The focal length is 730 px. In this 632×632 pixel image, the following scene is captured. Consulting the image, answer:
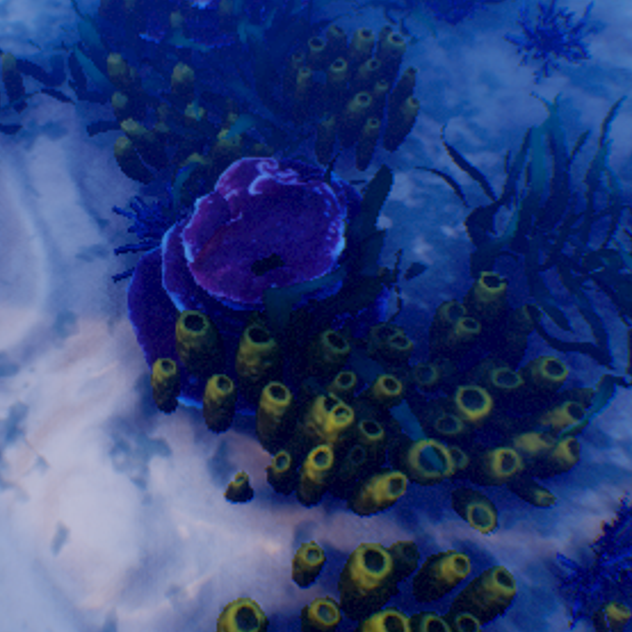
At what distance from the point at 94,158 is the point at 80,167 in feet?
0.41

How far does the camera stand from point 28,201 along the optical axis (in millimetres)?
4666

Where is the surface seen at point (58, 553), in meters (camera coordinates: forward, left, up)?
(3.53, 1.28, -1.15)

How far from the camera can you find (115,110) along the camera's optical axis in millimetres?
4838

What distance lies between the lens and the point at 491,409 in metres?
3.93

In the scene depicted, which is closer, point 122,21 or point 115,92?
point 115,92

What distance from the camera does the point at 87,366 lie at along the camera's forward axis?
4086 mm

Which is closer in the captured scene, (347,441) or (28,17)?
(347,441)

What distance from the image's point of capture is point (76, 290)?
434 centimetres

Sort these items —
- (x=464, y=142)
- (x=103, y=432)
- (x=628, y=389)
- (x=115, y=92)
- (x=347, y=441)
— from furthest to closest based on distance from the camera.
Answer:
(x=464, y=142)
(x=115, y=92)
(x=628, y=389)
(x=103, y=432)
(x=347, y=441)

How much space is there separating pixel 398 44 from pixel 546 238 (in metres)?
1.61

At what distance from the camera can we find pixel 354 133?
501cm

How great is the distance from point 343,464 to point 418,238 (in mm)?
1799

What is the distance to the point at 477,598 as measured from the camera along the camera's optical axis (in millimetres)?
3467

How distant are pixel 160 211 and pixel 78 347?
996 mm

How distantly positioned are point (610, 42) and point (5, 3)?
16.0ft

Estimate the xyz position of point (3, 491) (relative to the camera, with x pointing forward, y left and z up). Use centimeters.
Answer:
(364, 162, -91)

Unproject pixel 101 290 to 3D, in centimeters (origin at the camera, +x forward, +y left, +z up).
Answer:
(436, 134, 16)

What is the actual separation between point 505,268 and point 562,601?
189 cm

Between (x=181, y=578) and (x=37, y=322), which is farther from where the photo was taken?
(x=37, y=322)

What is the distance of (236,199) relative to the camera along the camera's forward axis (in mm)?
3921

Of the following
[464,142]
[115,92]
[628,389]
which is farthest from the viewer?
[464,142]

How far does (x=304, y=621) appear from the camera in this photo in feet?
11.1
